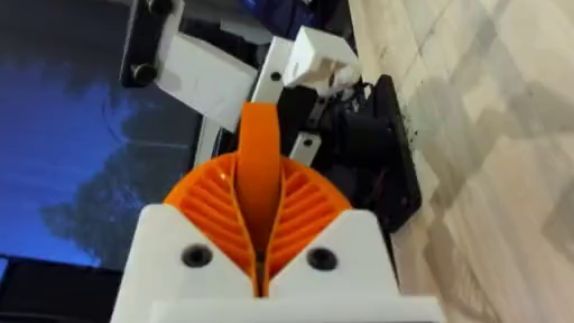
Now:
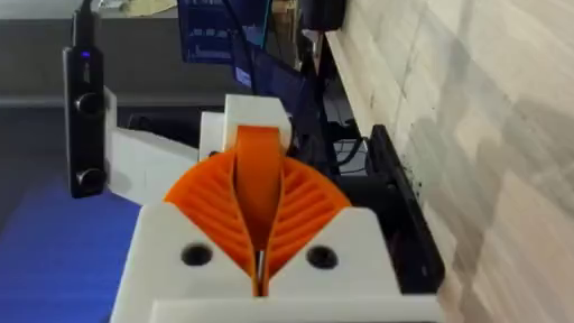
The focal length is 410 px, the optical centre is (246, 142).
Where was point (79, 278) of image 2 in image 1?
[37, 164]
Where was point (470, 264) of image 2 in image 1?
[447, 200]
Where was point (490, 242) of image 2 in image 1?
[470, 186]
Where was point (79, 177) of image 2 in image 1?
[133, 70]
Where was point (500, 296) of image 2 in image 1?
[467, 226]
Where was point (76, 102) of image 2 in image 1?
[147, 1]
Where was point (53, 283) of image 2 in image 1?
[10, 164]
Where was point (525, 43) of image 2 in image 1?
[551, 35]
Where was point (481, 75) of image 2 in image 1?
[503, 53]
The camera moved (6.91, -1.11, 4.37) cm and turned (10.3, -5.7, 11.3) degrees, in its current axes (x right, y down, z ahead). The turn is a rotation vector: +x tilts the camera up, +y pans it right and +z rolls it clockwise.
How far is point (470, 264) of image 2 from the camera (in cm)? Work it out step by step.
In image 1: (447, 200)
Lens distortion: small
Corrected for the turn = (447, 200) rotated by (-10.3, 5.7, -11.3) degrees = (525, 234)
Parallax in x = 525 - 470 = 55 px
Pixels from centre = 525 - 246 = 279 px
Depth = (focal length × move right - pixels from centre × move ahead) / parallax = (410 × 6.91 - 279 × 4.37) / 55 = (2833.1 - 1219.23) / 55 = 1613.87 / 55 = 29.3 cm
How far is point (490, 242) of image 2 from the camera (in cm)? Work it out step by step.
In image 1: (470, 186)
Lens distortion: small
Corrected for the turn = (470, 186) rotated by (-10.3, 5.7, -11.3) degrees = (546, 214)
Parallax in x = 546 - 490 = 56 px
Pixels from centre = 546 - 246 = 300 px
Depth = (focal length × move right - pixels from centre × move ahead) / parallax = (410 × 6.91 - 300 × 4.37) / 56 = (2833.1 - 1311) / 56 = 1522.1 / 56 = 27.2 cm
